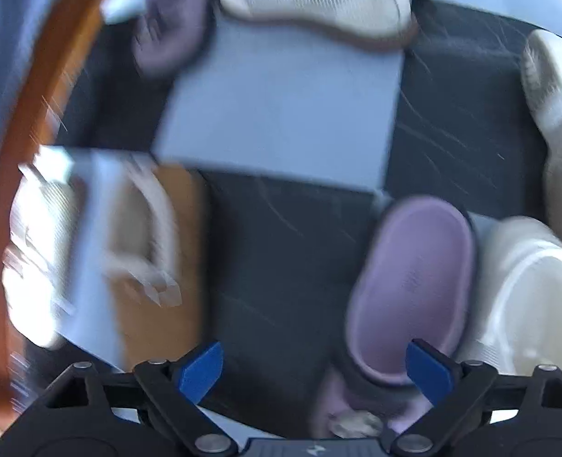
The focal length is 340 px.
depth of the point at (220, 308): 35.4 cm
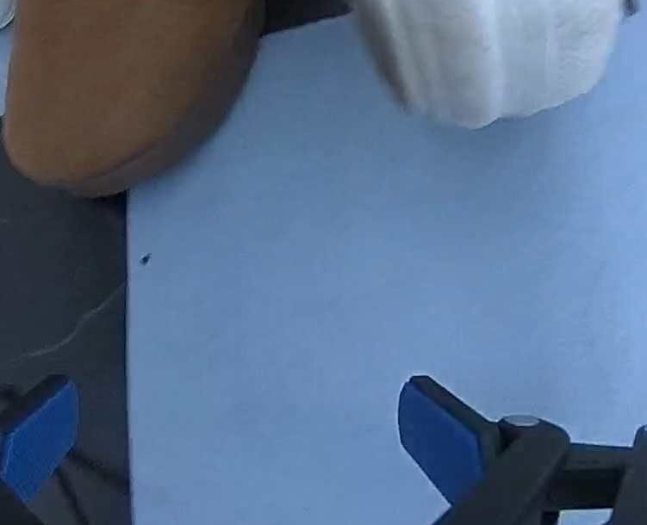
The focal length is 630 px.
depth of the point at (176, 170): 23.8 cm
